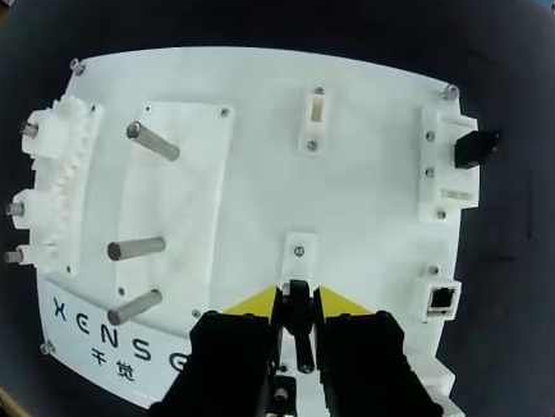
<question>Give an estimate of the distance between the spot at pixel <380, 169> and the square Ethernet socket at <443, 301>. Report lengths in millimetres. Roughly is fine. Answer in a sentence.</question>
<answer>Measured point to point, the spot at pixel <380, 169> and the square Ethernet socket at <443, 301> are 80 mm apart.</answer>
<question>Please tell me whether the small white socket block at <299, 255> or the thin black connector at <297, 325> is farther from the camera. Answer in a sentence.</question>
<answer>Of the small white socket block at <299, 255> and the thin black connector at <297, 325>, the one farther from the camera is the small white socket block.</answer>
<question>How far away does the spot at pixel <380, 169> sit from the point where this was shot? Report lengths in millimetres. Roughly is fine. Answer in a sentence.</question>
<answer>The spot at pixel <380, 169> appears at a camera distance of 139 mm.</answer>
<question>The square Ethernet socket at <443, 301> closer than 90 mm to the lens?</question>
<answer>No</answer>
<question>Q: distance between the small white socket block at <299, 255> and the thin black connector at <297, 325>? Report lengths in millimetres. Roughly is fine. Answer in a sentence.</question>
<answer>The segment joining the small white socket block at <299, 255> and the thin black connector at <297, 325> has a length of 50 mm.</answer>
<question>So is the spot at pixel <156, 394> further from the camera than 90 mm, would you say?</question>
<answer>Yes</answer>
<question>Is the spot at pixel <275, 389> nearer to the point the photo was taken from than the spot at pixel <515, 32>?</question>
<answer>Yes</answer>
